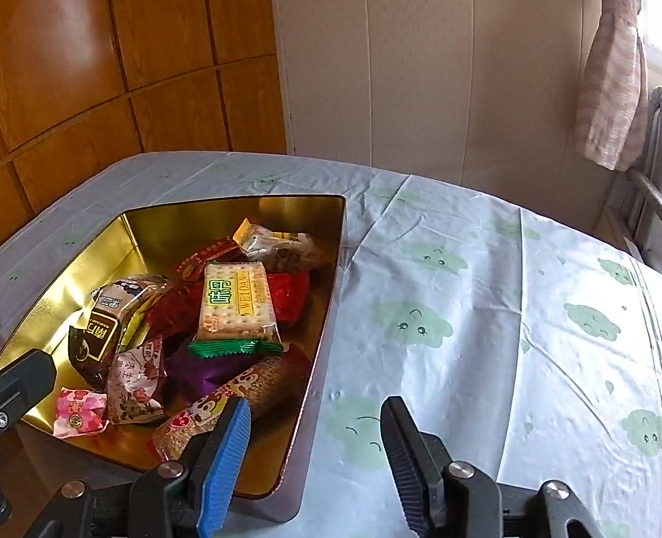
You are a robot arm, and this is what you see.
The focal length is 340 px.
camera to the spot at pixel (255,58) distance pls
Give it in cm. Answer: 116.2cm
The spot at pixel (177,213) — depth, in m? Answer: 0.354m
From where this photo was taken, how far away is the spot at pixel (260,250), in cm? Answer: 28.4cm
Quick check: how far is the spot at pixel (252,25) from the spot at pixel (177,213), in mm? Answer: 1172mm
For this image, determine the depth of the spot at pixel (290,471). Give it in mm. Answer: 129mm
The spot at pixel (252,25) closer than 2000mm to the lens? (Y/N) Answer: Y
